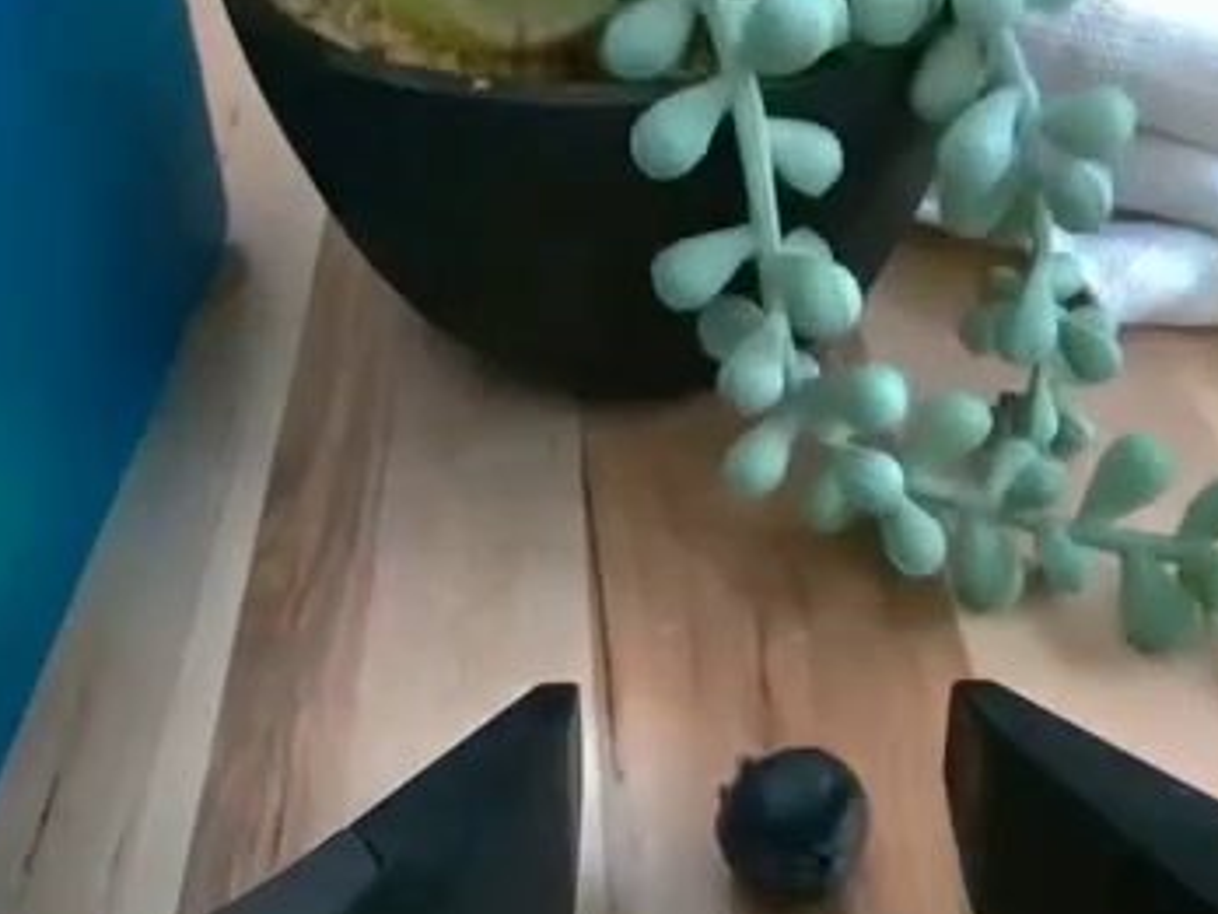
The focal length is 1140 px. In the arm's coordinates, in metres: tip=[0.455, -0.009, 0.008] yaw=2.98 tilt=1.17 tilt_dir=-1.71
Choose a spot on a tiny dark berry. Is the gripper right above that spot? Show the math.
Tiny dark berry: at (789, 821)
Spot straight below the gripper: (784, 748)
Gap right in the image ≈ 0.000 m
Gap up in the image ≈ -0.008 m
Image right, in the arm's axes = (cos(yaw), sin(yaw)) = (cos(2.98), sin(2.98)) = (-0.987, 0.161)
Image up, in the arm's axes = (-sin(yaw), cos(yaw)) = (-0.161, -0.987)
Move = gap right · image right + gap up · image up = 0.000 · (-0.987, 0.161) + (-0.008) · (-0.161, -0.987) = (0.001, 0.008) m
Goal = tip + move = (0.455, -0.009) + (0.001, 0.008) = (0.456, -0.001) m
Length of the move = √(0.001² + 0.008²) = 0.008 m
Lined up (within 0.02 m)? 0.008 < 0.02, so yes
